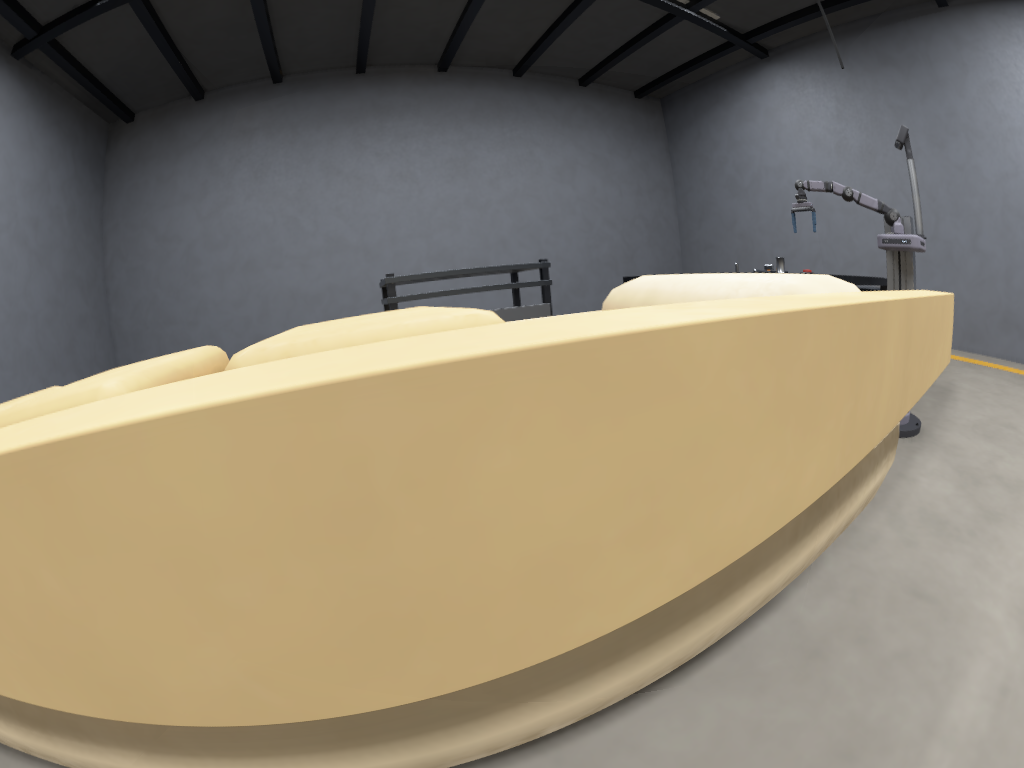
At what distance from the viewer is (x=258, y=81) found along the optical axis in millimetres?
4360

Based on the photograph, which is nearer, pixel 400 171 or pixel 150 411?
pixel 150 411

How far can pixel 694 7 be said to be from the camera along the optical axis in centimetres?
349.0

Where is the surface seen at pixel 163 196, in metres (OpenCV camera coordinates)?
(-5.473, -2.944, 4.210)

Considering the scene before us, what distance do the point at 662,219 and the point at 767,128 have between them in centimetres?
302.7

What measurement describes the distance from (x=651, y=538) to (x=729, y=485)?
5.4 cm

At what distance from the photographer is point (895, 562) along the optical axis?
2.616 feet

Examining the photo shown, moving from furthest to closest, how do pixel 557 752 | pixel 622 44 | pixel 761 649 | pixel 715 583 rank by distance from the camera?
pixel 622 44, pixel 761 649, pixel 557 752, pixel 715 583

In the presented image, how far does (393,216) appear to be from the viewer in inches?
226.93

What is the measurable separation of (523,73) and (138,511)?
8.038 m

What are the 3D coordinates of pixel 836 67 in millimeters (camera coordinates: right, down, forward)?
(4971, -4849, 3385)

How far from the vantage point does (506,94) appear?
5.950 metres

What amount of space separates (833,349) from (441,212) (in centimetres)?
656.1

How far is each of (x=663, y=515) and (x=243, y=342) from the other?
661.1cm

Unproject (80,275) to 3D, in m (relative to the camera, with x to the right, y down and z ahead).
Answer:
(-6.295, -1.583, 3.331)

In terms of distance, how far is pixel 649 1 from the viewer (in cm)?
347.9

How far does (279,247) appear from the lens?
5196 mm

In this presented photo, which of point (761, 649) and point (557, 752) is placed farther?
point (761, 649)

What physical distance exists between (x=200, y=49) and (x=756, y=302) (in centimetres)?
691.5

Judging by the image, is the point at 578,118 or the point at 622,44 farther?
the point at 578,118

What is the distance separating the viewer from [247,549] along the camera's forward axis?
10.4 cm

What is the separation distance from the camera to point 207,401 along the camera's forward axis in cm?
9.4

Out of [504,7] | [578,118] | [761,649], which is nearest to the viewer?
[761,649]
